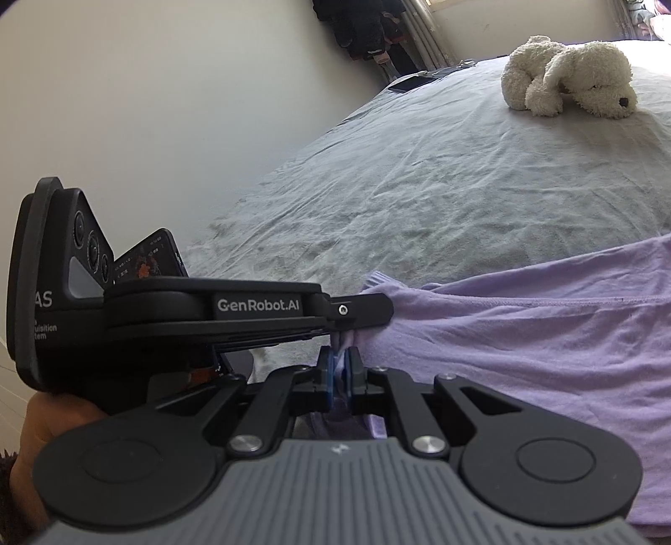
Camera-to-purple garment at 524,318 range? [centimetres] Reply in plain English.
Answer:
Roughly 16 cm.
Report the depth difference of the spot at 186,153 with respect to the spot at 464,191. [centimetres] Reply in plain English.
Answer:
Just about 98 cm.
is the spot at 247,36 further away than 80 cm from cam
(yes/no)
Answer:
Yes.
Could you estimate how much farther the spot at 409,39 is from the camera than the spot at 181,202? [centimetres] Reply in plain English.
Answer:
I'd say 61 cm.
